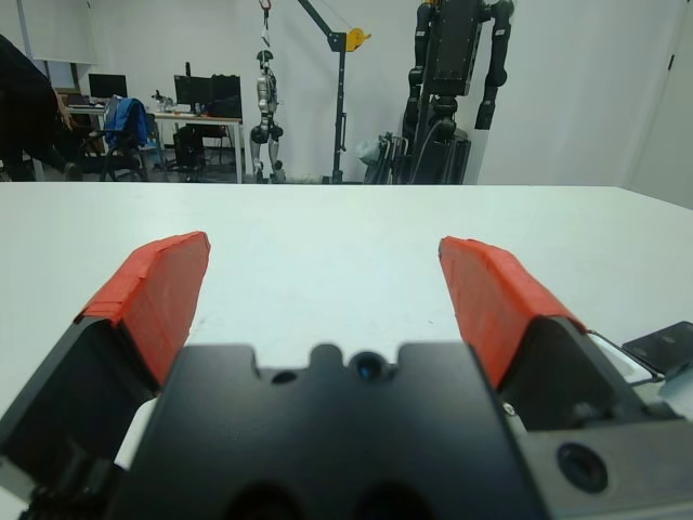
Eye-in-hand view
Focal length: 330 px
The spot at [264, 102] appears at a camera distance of 1.9 m.
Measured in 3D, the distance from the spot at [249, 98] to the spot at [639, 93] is 2.8 m.
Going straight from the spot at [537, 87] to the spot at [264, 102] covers 1.9 m.
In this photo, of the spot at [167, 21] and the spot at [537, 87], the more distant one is the spot at [167, 21].
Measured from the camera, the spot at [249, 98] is 2.2 m away.
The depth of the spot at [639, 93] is 2.3 m.
